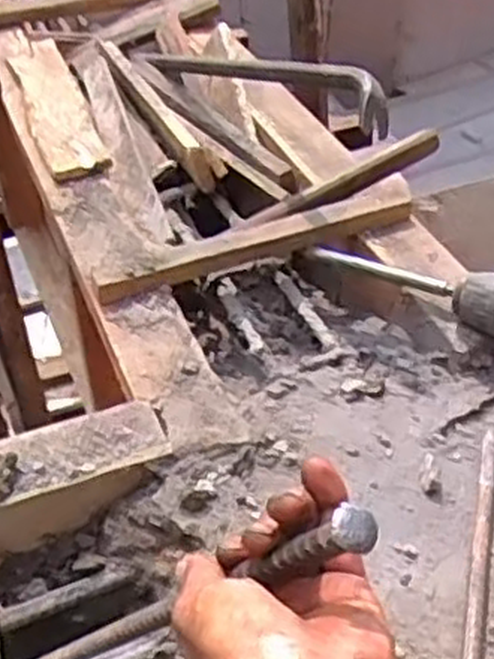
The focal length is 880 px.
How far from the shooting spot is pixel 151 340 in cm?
78.2

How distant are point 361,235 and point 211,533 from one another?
37.5cm

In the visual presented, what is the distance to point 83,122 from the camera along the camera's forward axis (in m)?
1.04

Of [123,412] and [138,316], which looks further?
[138,316]

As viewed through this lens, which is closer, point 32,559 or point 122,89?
point 32,559

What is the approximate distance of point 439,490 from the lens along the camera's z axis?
2.177 feet

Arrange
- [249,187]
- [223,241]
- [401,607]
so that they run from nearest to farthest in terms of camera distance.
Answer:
[401,607] → [223,241] → [249,187]

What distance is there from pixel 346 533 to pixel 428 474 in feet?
1.18

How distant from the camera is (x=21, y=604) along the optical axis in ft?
2.11

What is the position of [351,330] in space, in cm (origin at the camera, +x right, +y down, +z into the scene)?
(10.3, 0.1, 86.4)

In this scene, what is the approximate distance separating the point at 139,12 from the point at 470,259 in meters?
0.61

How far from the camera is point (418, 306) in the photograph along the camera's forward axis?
31.62 inches

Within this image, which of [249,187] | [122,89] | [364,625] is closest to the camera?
[364,625]

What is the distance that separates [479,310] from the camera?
2.425 feet

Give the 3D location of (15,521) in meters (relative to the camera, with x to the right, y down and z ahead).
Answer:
(-0.169, 0.141, 0.664)

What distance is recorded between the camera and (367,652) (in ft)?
1.03

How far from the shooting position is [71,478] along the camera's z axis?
664 mm

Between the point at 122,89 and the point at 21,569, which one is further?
the point at 122,89

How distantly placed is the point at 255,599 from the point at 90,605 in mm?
370

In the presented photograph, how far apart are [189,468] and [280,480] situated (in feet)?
0.23

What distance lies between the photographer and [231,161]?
0.99 m

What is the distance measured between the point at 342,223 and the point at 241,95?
0.29 m

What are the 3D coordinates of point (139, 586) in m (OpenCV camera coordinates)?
(-0.079, 0.190, 0.661)
